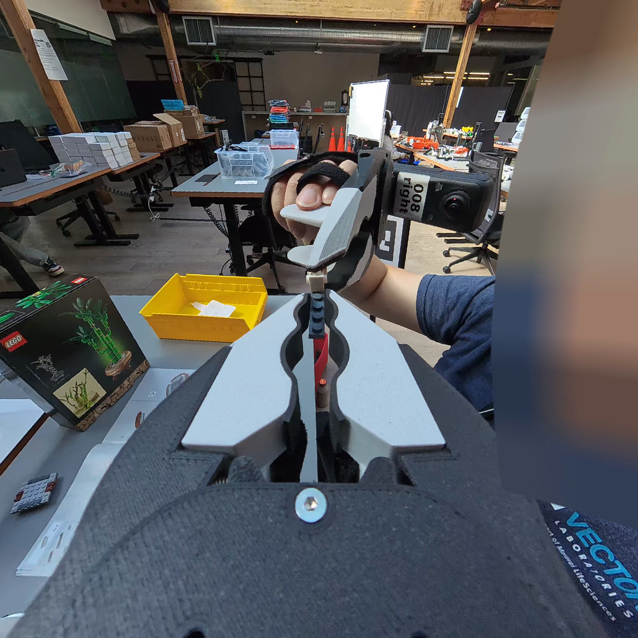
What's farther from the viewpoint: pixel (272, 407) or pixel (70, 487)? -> pixel (70, 487)
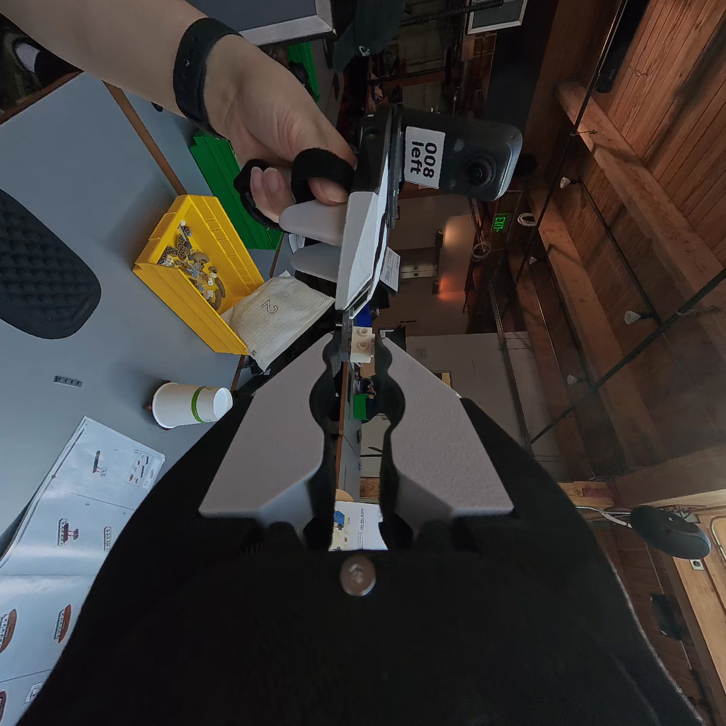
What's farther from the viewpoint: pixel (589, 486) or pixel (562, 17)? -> pixel (562, 17)
